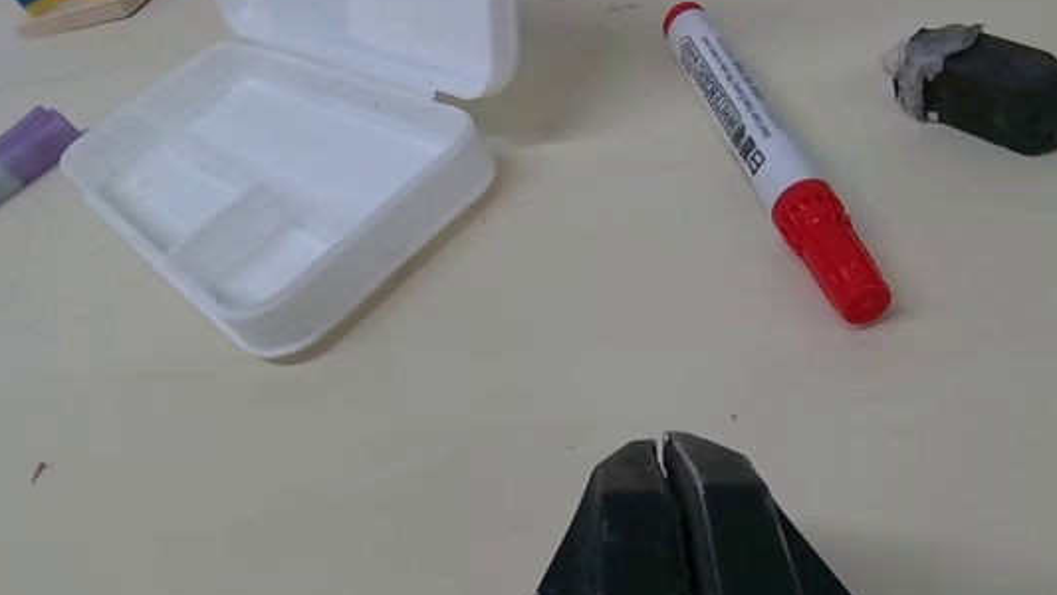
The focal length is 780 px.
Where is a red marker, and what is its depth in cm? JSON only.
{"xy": [802, 203], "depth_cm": 16.1}
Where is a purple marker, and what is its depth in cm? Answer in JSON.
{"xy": [26, 153], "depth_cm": 32.7}
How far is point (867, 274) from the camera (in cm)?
15.0
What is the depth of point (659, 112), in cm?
22.6
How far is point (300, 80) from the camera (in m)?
0.29
